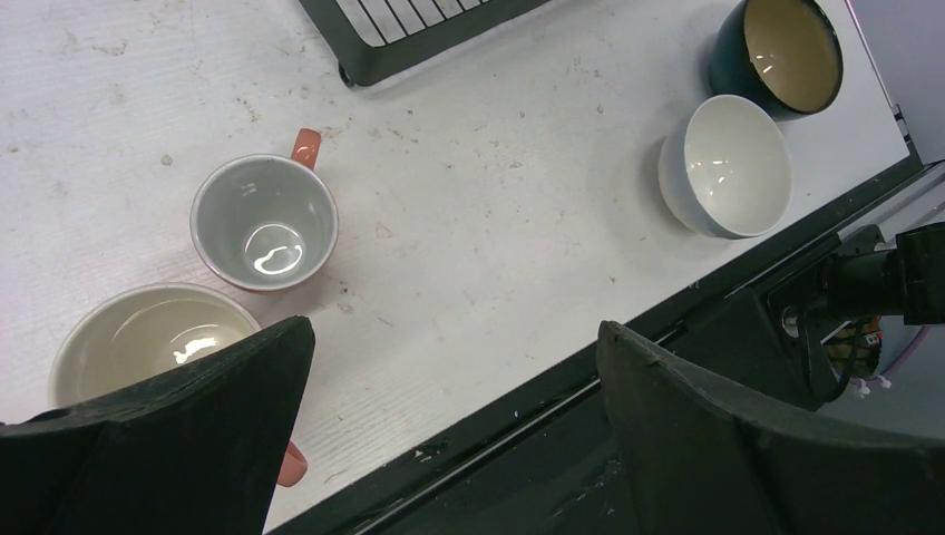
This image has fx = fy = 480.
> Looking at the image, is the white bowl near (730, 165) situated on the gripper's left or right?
right
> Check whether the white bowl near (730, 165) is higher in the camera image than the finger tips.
yes
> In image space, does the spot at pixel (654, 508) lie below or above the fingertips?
below
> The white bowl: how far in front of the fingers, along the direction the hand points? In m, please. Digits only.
0.264
